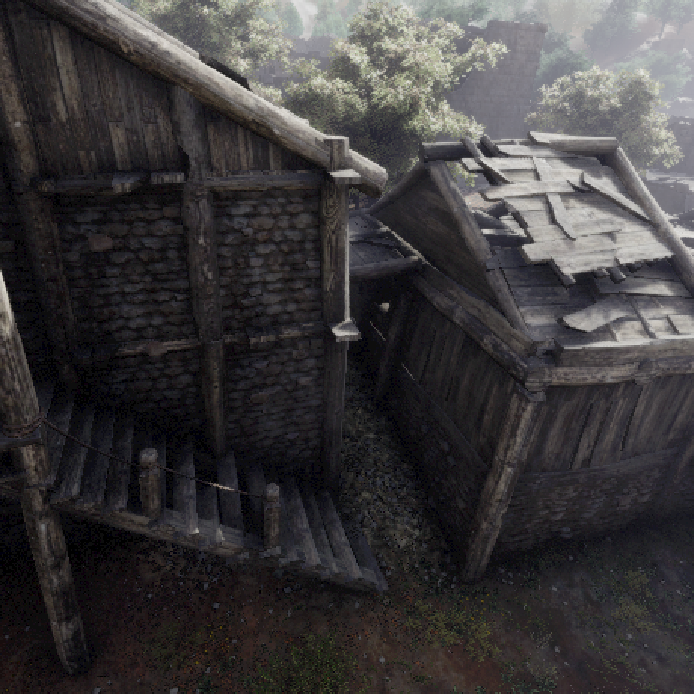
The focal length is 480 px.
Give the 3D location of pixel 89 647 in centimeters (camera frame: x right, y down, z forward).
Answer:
(-468, 539, 900)

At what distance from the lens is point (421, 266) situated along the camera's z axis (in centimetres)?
1238

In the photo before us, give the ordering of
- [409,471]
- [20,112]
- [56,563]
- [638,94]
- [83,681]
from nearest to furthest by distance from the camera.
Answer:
[20,112], [56,563], [83,681], [409,471], [638,94]

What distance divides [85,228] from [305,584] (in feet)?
26.8

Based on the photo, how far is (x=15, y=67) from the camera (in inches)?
232

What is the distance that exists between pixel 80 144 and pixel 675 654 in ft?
46.2

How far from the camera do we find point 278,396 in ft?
32.8

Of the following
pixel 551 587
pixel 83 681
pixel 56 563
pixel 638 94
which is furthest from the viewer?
pixel 638 94

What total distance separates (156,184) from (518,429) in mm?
7653

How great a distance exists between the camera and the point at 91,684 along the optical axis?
8.60 m

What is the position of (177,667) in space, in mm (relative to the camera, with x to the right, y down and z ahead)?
(-3051, 5636, 8983)

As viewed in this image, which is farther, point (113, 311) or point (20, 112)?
point (113, 311)

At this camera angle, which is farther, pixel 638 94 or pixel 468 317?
pixel 638 94

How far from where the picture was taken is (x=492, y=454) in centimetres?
1010

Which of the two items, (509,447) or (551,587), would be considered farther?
(551,587)

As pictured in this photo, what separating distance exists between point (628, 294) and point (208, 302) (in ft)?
27.7

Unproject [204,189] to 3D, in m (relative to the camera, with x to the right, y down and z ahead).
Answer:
(-2.31, -2.56, 7.44)

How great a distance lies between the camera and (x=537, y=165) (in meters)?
11.0

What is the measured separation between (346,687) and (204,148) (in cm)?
925

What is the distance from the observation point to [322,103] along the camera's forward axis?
15.6 metres

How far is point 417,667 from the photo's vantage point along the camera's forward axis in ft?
31.6

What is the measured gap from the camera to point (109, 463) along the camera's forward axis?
7.94 m

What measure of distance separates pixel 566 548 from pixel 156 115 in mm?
12456
